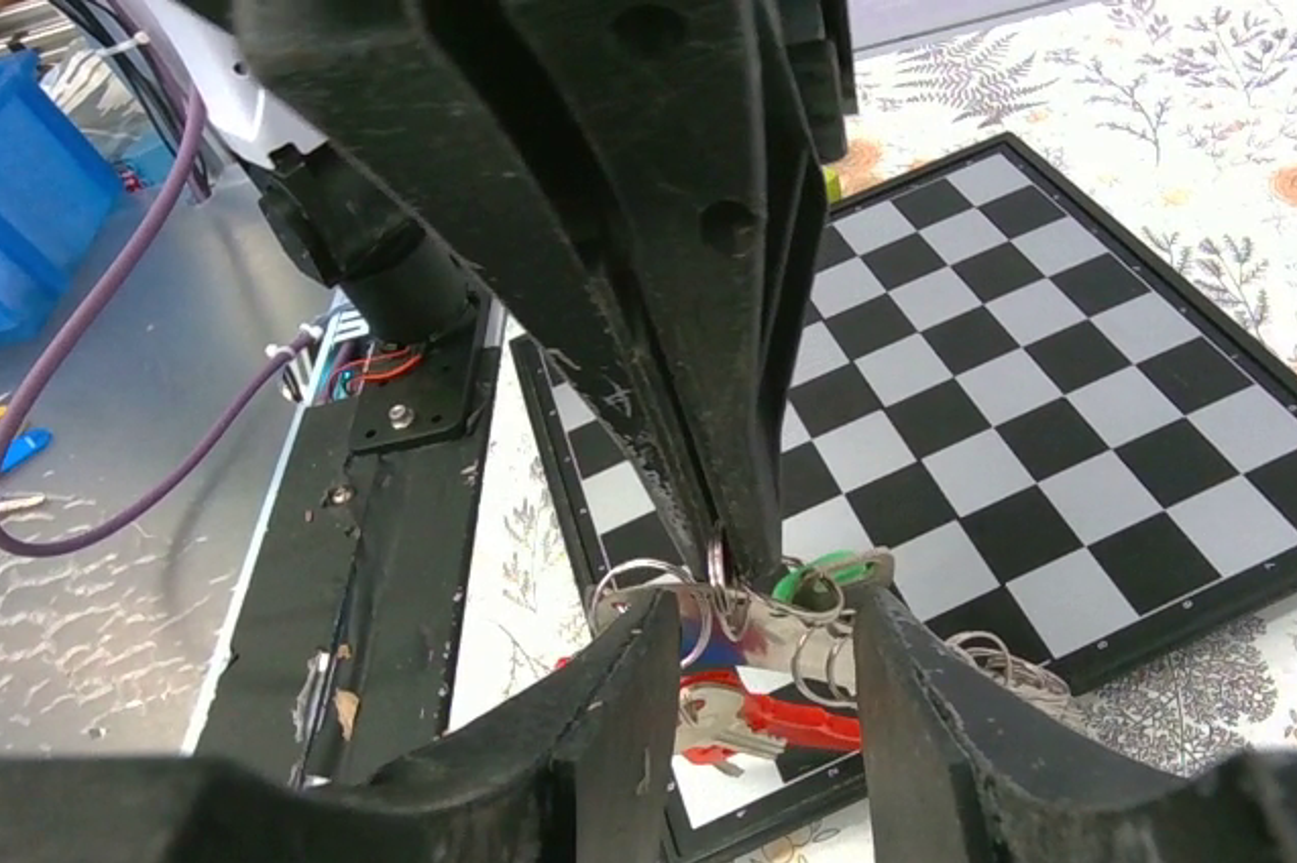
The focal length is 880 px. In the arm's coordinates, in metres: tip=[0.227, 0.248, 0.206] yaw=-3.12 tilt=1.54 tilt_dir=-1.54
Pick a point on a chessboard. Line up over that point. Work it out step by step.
Chessboard: pixel (1051, 432)
Spot straight below the gripper: (797, 685)
Gap right in the image ≈ 0.087 m
Gap up in the image ≈ 0.180 m
Image right, in the arm's axes = (cos(yaw), sin(yaw)) = (cos(-3.12), sin(-3.12)) = (-1.000, -0.022)
Image up, in the arm's axes = (-sin(yaw), cos(yaw)) = (0.022, -1.000)
Move = gap right · image right + gap up · image up = 0.087 · (-1.000, -0.022) + 0.180 · (0.022, -1.000) = (-0.083, -0.182) m
Target = tip + move = (0.227, 0.248) + (-0.083, -0.182) = (0.144, 0.066) m
Distance to move = √((-0.083)² + (-0.182)²) = 0.200 m
Lined up before moving (within 0.02 m)? 0.200 ≥ 0.02, so no
